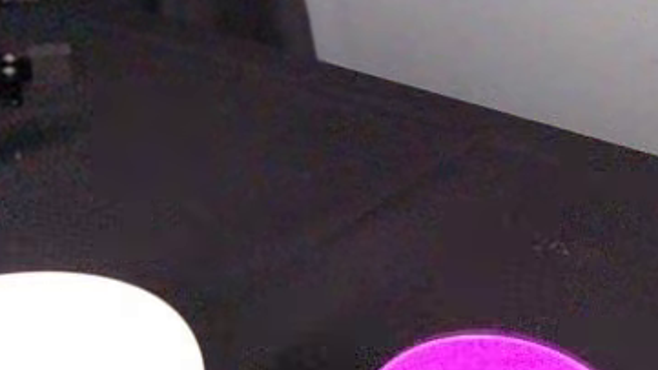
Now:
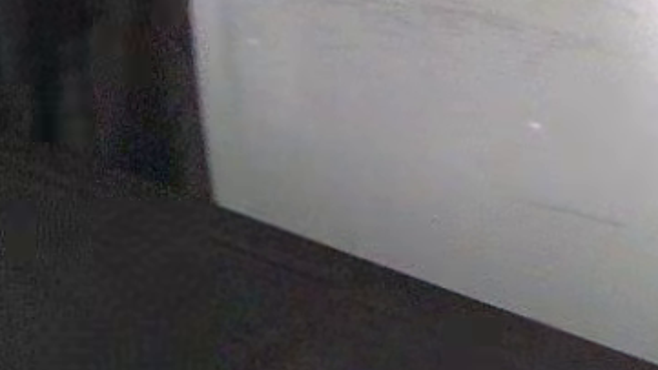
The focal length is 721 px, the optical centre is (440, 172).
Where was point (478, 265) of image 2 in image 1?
[606, 138]
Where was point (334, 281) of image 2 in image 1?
[460, 126]
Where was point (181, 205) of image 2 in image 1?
[292, 61]
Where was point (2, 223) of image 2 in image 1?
[114, 81]
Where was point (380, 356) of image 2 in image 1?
[518, 196]
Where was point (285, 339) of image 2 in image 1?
[411, 181]
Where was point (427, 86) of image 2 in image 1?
out of view
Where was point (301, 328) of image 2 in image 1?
[428, 170]
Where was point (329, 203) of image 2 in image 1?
[442, 80]
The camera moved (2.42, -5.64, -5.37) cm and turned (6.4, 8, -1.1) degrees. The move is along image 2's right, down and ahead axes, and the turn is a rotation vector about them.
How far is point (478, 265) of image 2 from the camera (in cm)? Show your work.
Match in image 1: (606, 138)
Lens distortion: small
Without the rotation = (606, 138) rotated by (-6.4, -8, 1.1) degrees = (503, 221)
Shift in y = 221 − 265 = -44 px
Pixels from centre = 221 − 172 = 49 px
Depth = (focal length × move down − pixels from centre × move ahead) ÷ shift = (721 × (-5.64) − 49 × (-5.37)) ÷ (-44) = (-4066.44 − (-263.13)) ÷ (-44) = -3803.31 ÷ (-44) = 86.4 cm
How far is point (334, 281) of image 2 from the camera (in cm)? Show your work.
Match in image 1: (460, 126)
Lens distortion: small
Without the rotation = (460, 126) rotated by (-6.4, -8, 1.1) degrees = (359, 206)
Shift in y = 206 − 281 = -75 px
Pixels from centre = 206 − 172 = 34 px
Depth = (focal length × move down − pixels from centre × move ahead) ÷ shift = (721 × (-5.64) − 34 × (-5.37)) ÷ (-75) = (-4066.44 − (-182.58)) ÷ (-75) = -3883.86 ÷ (-75) = 51.8 cm
